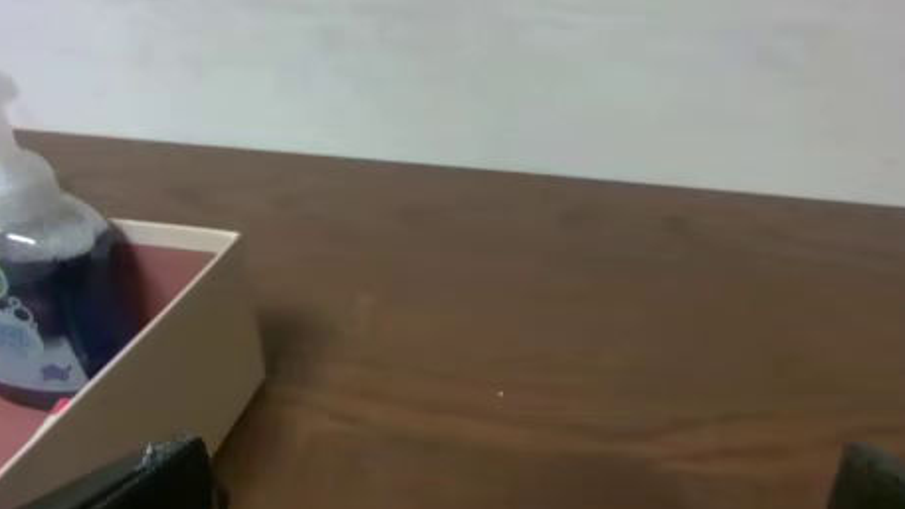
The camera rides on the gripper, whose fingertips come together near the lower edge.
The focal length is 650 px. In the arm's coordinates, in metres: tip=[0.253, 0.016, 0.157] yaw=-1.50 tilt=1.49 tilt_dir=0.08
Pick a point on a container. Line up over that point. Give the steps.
Container: pixel (165, 349)
Going straight down, the gripper lands: below the image
Error right in the image ~ -0.140 m
Error up in the image ~ 0.136 m
Image right, in the arm's axes = (cos(yaw), sin(yaw)) = (cos(-1.50), sin(-1.50)) = (0.071, -0.997)
Image up, in the arm's axes = (-sin(yaw), cos(yaw)) = (0.997, 0.071)
Move = error right * image right + error up * image up = -0.140 * (0.071, -0.997) + 0.136 * (0.997, 0.071) = (0.126, 0.149) m
New position = tip + move = (0.253, 0.016) + (0.126, 0.149) = (0.379, 0.165) m
Length of the move = sqrt(0.126**2 + 0.149**2) = 0.195 m
Lined up before moving (within 0.02 m)? 0.195 >= 0.02, so no
